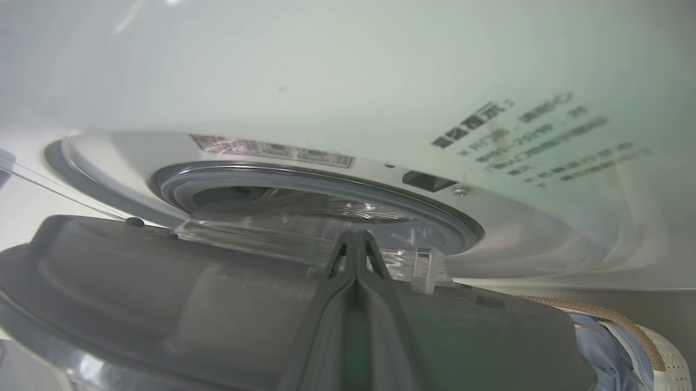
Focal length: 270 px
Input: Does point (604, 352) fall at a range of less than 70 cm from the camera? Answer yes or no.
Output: yes
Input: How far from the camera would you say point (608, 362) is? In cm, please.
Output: roughly 30.9 cm
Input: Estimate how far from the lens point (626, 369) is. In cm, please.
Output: roughly 29.6 cm
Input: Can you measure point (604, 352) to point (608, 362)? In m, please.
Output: roughly 0.012 m
